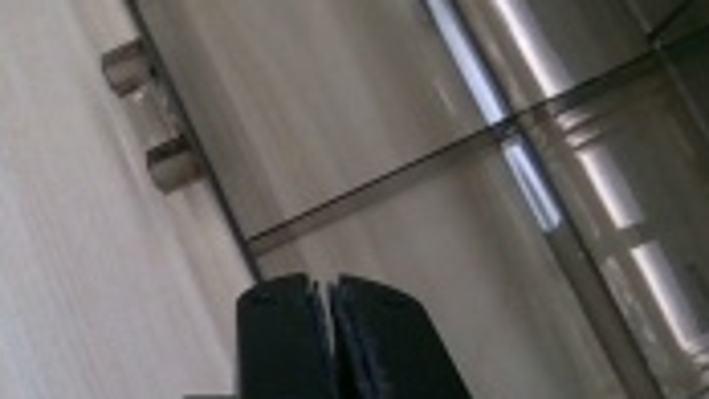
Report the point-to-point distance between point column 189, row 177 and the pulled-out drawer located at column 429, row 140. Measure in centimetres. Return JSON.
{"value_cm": 6.0}
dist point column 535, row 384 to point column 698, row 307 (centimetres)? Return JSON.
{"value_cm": 4.3}
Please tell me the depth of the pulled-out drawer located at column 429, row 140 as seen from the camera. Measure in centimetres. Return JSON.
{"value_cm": 21.9}
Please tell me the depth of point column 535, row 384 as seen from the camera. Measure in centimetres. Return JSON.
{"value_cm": 20.9}
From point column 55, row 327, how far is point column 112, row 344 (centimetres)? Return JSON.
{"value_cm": 1.4}
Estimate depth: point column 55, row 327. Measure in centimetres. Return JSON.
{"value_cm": 20.0}
